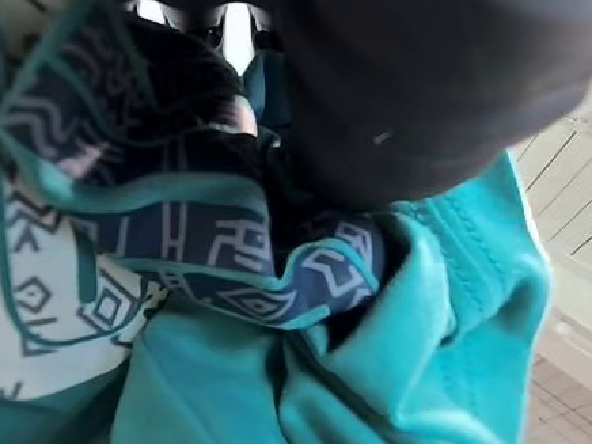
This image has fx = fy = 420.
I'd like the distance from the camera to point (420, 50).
I'd estimate 6.8cm.
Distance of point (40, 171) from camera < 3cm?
no
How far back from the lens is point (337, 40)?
I'd estimate 7.1cm.
